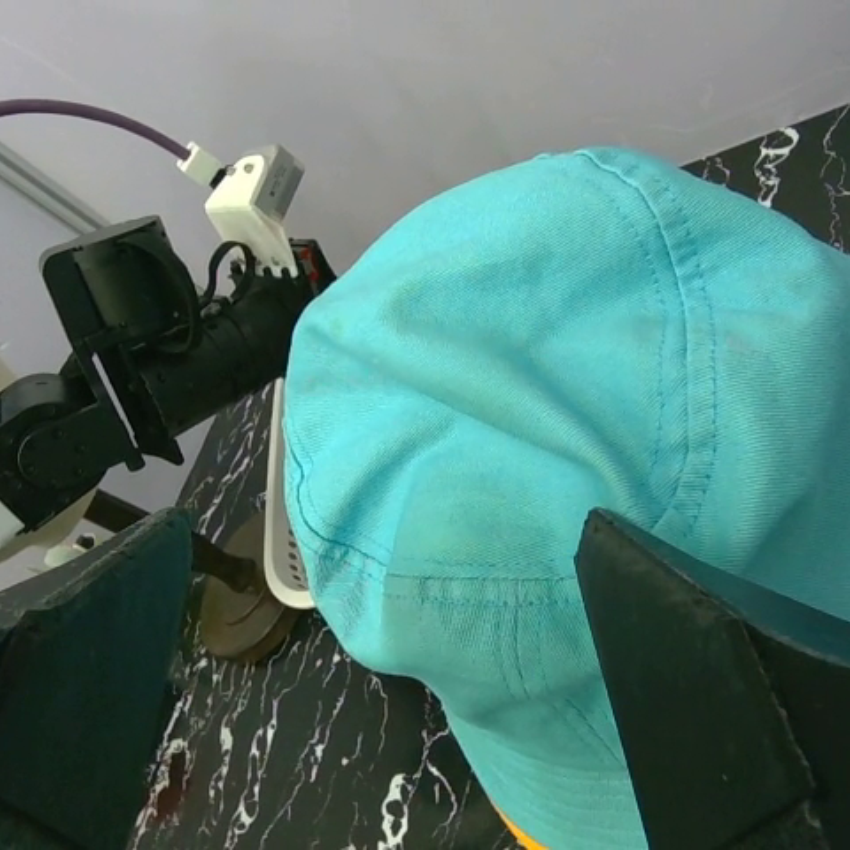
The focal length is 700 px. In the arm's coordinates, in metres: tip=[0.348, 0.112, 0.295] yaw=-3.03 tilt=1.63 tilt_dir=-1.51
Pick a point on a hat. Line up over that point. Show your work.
Hat: pixel (588, 328)
Spot straight below the gripper: (473, 585)
Error right in the picture ≈ 0.051 m
Error up in the picture ≈ 0.041 m
Picture right, in the arm's axes = (cos(yaw), sin(yaw)) = (cos(-3.03), sin(-3.03)) = (-0.994, -0.111)
Picture up, in the arm's axes = (-sin(yaw), cos(yaw)) = (0.111, -0.994)
Move = error right × picture right + error up × picture up = 0.051 × (-0.994, -0.111) + 0.041 × (0.111, -0.994) = (-0.046, -0.046) m
Target = tip + move = (0.348, 0.112) + (-0.046, -0.046) = (0.302, 0.066) m
Length of the move = √((-0.046)² + (-0.046)²) = 0.065 m
Lined up before the move (within 0.02 m)? 0.065 ≥ 0.02, so no
